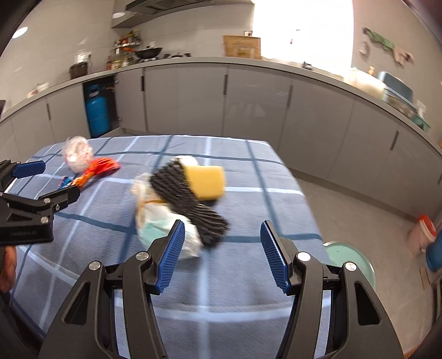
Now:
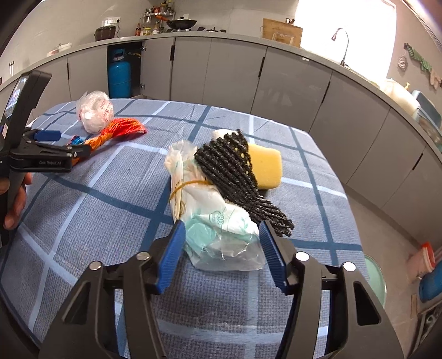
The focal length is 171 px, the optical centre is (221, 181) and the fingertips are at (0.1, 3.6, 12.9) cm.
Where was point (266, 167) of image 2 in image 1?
[207, 182]
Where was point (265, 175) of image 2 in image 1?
[207, 188]
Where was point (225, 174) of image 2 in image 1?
[170, 192]
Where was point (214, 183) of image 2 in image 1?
[167, 201]
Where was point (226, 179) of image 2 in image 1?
[172, 196]
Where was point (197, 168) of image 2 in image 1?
[154, 192]
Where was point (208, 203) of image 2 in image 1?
[158, 214]
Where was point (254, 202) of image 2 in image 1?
[194, 210]
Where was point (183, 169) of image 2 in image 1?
[144, 193]
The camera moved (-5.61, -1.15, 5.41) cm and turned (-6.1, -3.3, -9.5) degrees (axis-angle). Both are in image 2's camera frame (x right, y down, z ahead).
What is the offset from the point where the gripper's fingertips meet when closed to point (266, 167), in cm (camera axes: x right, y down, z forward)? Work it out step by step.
In image 1: (207, 182)
Lens distortion: small
Without the rotation = (207, 182) rotated by (6.1, 3.3, 9.5) degrees = (218, 162)
Shift in x = 218 - 266 = -48 px
Pixels from centre = 218 - 221 = -3 px
Depth = (focal length * move right - pixels from centre * move ahead) / shift = (171 * (-5.61) - (-3) * 5.41) / (-48) = (-959.31 - (-16.23)) / (-48) = -943.08 / (-48) = 19.6 cm
Right of the camera = (x - centre x) * depth / focal length = (266 - 221) * 19.6 / 171 = 5.2 cm
Down from the camera = (y - centre y) * depth / focal length = (167 - 181) * 19.6 / 171 = -1.6 cm
Offset = (right, down, depth) - fingertips = (5.2, -1.6, 19.6) - (0.1, 3.6, 12.9) = (5.1, -5.2, 6.7) cm
Between the fingers? no
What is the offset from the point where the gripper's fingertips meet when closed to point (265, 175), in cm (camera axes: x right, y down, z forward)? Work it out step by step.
In image 1: (207, 188)
Lens distortion: small
Without the rotation = (207, 188) rotated by (6.1, 3.3, 9.5) degrees = (217, 168)
Shift in x = 217 - 265 = -48 px
Pixels from centre = 217 - 221 = -4 px
Depth = (focal length * move right - pixels from centre * move ahead) / shift = (171 * (-5.61) - (-4) * 5.41) / (-48) = (-959.31 - (-21.64)) / (-48) = -937.67 / (-48) = 19.5 cm
Right of the camera: about 5.2 cm
Down from the camera: about -0.7 cm
Offset = (right, down, depth) - fingertips = (5.2, -0.7, 19.5) - (0.1, 3.6, 12.9) = (5.1, -4.3, 6.6) cm
Between the fingers? no
